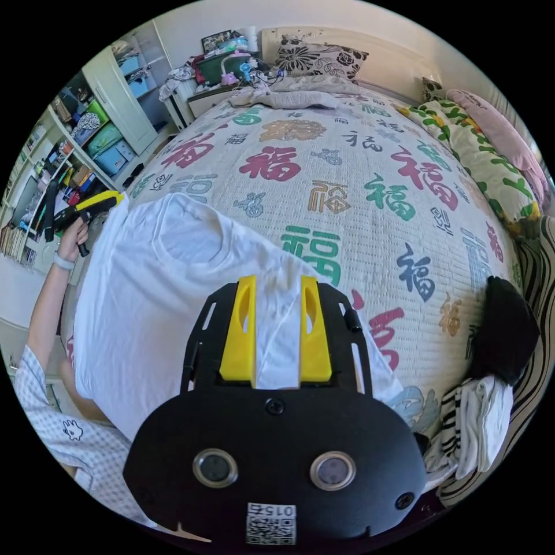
Is point x=332, y=261 nearer to the camera than point x=346, y=158, or the other way round? point x=332, y=261
how far between point x=152, y=204 and point x=332, y=261
Use cm. Digits only. 42.0
How far is point x=141, y=298 to point x=299, y=211? Use cm. Digits only. 31.9
Is point x=152, y=204 in front of point x=299, y=211, as seen from the camera? No
Report the depth value at point x=264, y=383. Use cm. Digits only. 18.7
Say how far point x=264, y=383 is from point x=346, y=158. Use cm. Digits only. 44.7
how far away is point x=141, y=298 from the camera in this shot
Use cm. Digits only. 23.3
